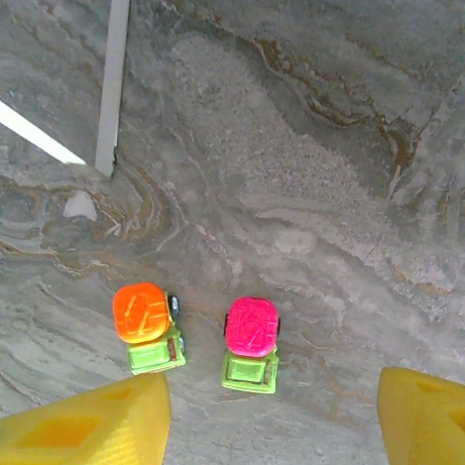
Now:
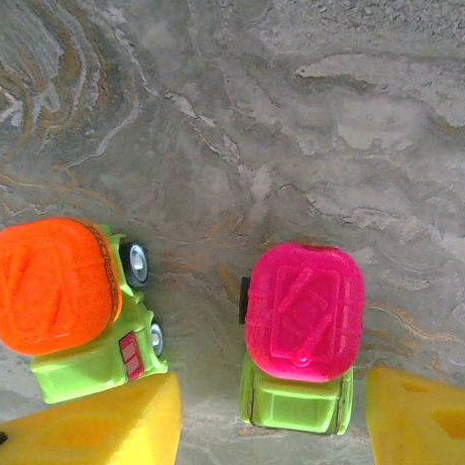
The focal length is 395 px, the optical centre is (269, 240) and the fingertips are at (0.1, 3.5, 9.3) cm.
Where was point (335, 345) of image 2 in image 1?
[262, 340]
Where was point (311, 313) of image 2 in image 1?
[252, 326]
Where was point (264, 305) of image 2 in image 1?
[233, 322]
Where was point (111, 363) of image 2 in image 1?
[163, 350]
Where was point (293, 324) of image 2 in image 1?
[245, 331]
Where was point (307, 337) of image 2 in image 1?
[250, 336]
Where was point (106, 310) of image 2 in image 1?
[164, 324]
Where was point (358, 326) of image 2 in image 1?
[273, 332]
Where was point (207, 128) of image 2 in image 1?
[211, 240]
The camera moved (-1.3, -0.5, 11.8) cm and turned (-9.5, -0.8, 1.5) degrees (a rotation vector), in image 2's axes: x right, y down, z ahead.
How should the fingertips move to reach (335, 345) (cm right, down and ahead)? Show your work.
Match in image 1: (262, 340)
Lens distortion: small
Corrected for the turn = (262, 340) rotated by (9.5, 0.8, -1.5) degrees = (269, 273)
Parallax in y = 273 - 345 = -72 px
Pixels from centre = 273 - 240 = 33 px
Depth = (focal length · move down - pixels from centre · move ahead) / parallax = (395 · (-0.5) - 33 · 11.8) / (-72) = (-197.5 - 389.4) / (-72) = -586.9 / (-72) = 8.2 cm
Right of the camera = (x - centre x) · depth / focal length = (335 - 269) · 8.2 / 395 = 1.4 cm
Down from the camera = (y - centre y) · depth / focal length = (345 - 240) · 8.2 / 395 = 2.2 cm
Offset = (right, down, depth) - fingertips = (1.4, 2.2, 8.2) - (0.1, 3.5, 9.3) = (1.3, -1.3, -1.1) cm
Between the fingers? maybe
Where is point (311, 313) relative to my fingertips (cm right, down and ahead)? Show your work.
Match in image 1: (252, 326)
Lens distortion: small
Corrected for the turn = (252, 326) rotated by (9.5, 0.8, -1.5) degrees = (259, 260)
Parallax in y = 260 - 313 = -53 px
Pixels from centre = 260 - 240 = 20 px
Depth = (focal length · move down - pixels from centre · move ahead) / parallax = (395 · (-0.5) - 20 · 11.8) / (-53) = (-197.5 - 236) / (-53) = -433.5 / (-53) = 8.2 cm
Right of the camera = (x - centre x) · depth / focal length = (311 - 269) · 8.2 / 395 = 0.9 cm
Down from the camera = (y - centre y) · depth / focal length = (313 - 240) · 8.2 / 395 = 1.5 cm
Offset = (right, down, depth) - fingertips = (0.9, 1.5, 8.2) - (0.1, 3.5, 9.3) = (0.8, -2.0, -1.1) cm
Between the fingers? no
